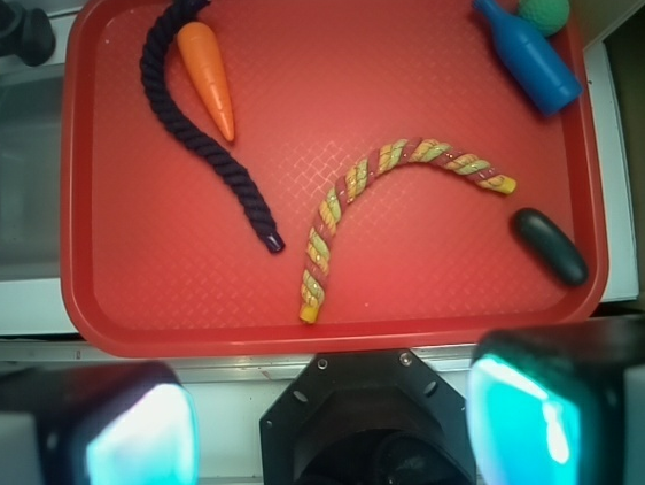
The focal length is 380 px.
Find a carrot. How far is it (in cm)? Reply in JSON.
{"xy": [207, 77], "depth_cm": 27.4}
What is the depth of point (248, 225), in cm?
28.0
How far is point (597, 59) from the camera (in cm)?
29.8
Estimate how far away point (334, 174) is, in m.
0.284
